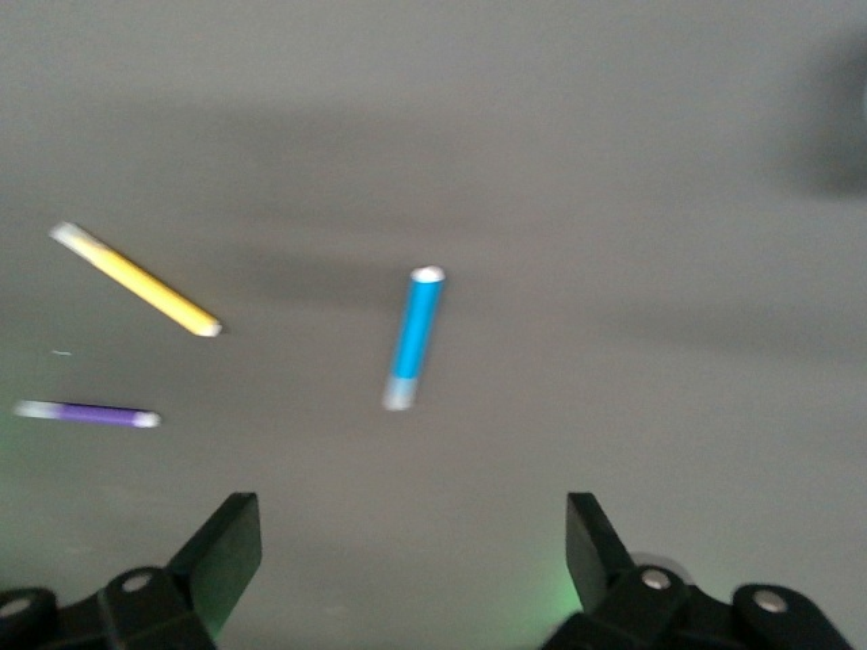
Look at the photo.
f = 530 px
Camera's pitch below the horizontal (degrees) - 55 deg
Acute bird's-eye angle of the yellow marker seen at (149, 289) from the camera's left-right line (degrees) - 38 deg
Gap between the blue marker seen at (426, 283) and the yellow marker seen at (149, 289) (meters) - 0.138 m
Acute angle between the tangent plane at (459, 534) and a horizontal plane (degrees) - 0 deg
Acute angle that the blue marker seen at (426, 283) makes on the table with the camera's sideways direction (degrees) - 77 deg
